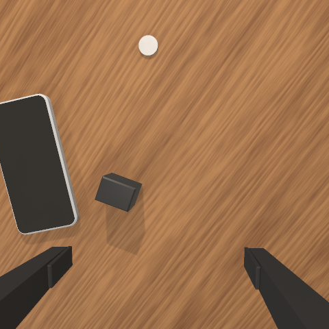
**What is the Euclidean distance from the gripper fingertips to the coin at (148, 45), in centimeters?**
Estimated at 20.8 cm.

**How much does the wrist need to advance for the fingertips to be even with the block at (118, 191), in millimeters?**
118 mm along the approach axis.

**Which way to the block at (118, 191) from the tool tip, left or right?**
Confirmed: left.

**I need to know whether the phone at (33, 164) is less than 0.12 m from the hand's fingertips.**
No.

